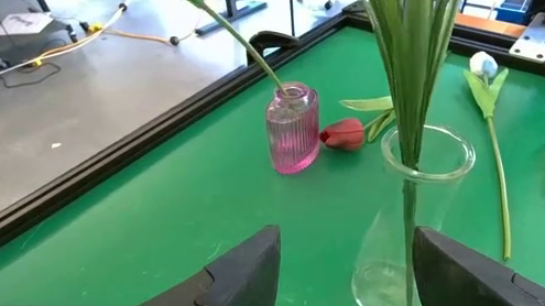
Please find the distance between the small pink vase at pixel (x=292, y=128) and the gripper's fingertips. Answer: approx. 240 mm
